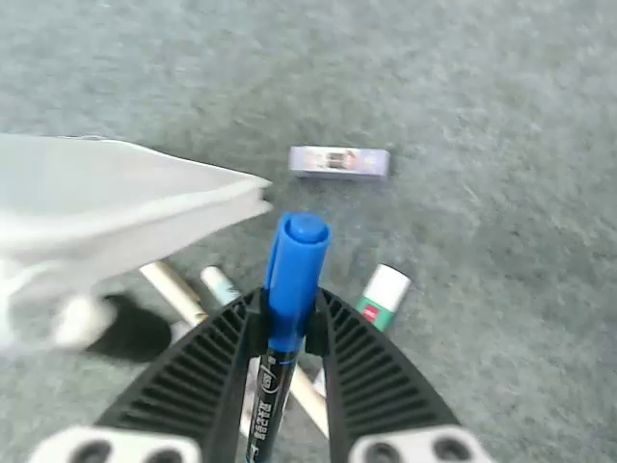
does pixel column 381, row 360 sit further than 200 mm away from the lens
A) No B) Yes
A
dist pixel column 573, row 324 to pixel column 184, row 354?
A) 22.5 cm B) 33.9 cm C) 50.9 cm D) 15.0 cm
A
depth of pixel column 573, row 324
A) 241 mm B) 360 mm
A
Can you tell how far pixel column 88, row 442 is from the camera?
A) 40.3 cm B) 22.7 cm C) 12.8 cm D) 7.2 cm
D
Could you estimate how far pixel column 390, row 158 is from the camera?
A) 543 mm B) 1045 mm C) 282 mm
C
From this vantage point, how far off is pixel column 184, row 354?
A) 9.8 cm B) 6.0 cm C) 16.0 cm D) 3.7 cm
A
